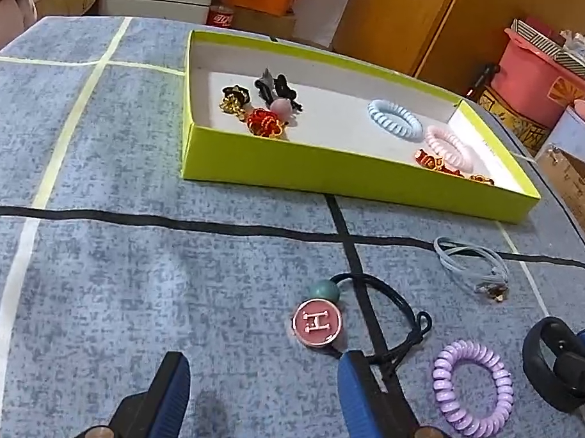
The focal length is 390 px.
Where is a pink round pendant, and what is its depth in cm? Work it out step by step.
Pixel: (315, 320)
Endpoints: (292, 323), (341, 323)
Span in pixels = 341 - 292 = 49 px
Real span ≈ 2.0 cm
Distance = focal length * real span / span in pixels = 390 * 2.0 / 49 = 15.9 cm
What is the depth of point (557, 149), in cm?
63.1
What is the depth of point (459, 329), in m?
0.187
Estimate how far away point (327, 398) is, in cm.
14.6
